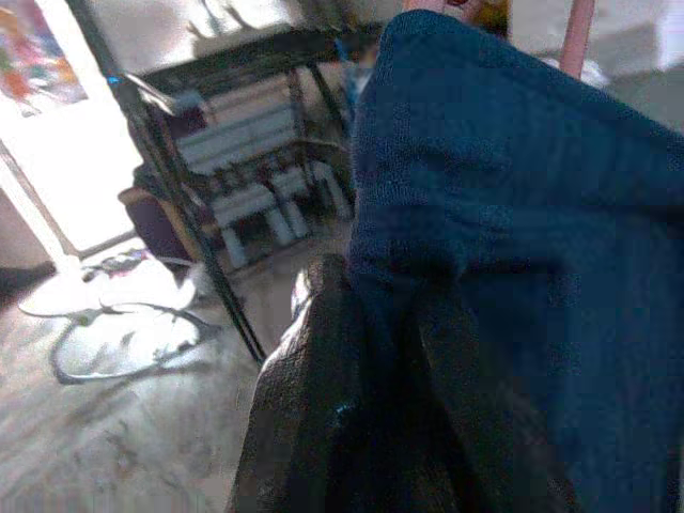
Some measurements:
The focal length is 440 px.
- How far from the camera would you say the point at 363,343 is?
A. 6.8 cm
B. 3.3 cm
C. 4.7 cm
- A
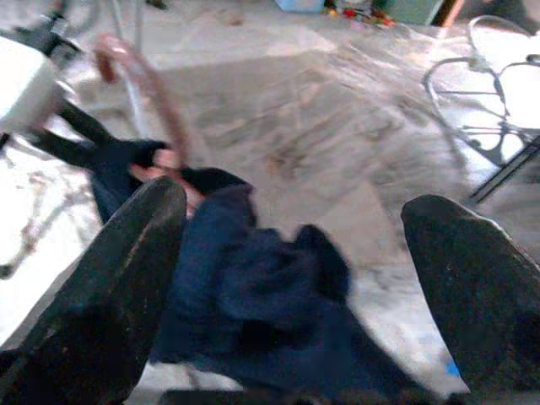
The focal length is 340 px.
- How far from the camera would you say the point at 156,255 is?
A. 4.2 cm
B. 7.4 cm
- B
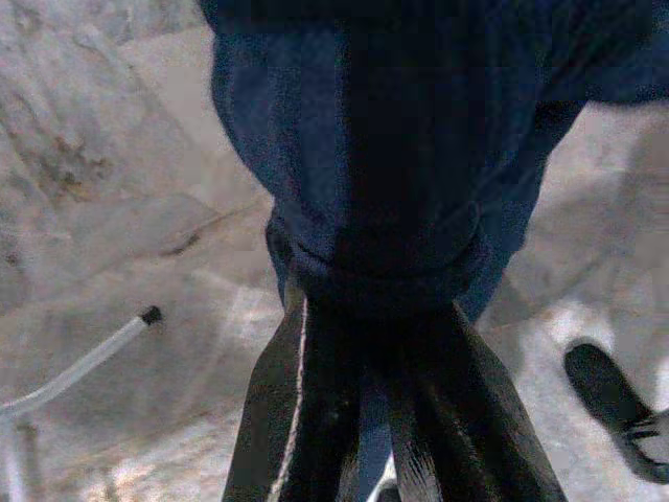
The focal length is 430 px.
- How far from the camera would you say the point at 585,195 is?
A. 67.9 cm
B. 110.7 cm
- A
